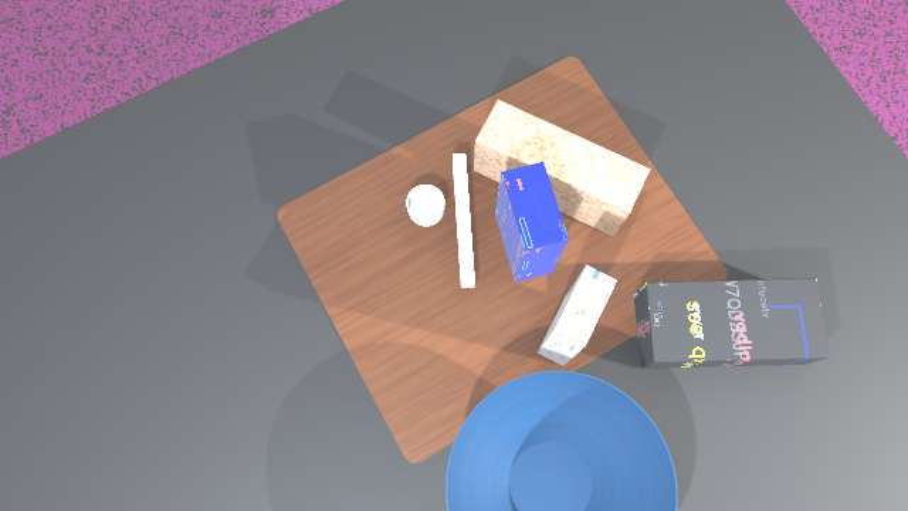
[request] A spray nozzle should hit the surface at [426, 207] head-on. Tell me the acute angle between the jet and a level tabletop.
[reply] approximately 90 deg
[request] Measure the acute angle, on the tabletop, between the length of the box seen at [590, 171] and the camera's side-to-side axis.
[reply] approximately 27 deg
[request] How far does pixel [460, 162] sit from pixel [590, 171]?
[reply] approximately 132 mm
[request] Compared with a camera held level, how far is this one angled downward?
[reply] approximately 74 deg
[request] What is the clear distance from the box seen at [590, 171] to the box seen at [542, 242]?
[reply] approximately 8 mm
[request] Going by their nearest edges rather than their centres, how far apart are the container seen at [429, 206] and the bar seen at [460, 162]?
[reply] approximately 10 mm
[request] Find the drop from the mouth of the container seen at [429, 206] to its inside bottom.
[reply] approximately 16 mm
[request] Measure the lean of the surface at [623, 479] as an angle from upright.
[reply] approximately 41 deg
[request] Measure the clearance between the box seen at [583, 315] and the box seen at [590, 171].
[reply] approximately 78 mm
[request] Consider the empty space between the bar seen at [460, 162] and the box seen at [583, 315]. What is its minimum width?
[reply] approximately 81 mm
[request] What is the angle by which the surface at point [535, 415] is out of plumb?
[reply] approximately 41 deg
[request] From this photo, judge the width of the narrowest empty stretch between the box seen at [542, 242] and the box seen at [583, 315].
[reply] approximately 27 mm
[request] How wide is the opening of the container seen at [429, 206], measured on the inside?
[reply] approximately 34 mm
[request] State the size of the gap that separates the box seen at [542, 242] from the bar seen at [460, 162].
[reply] approximately 25 mm
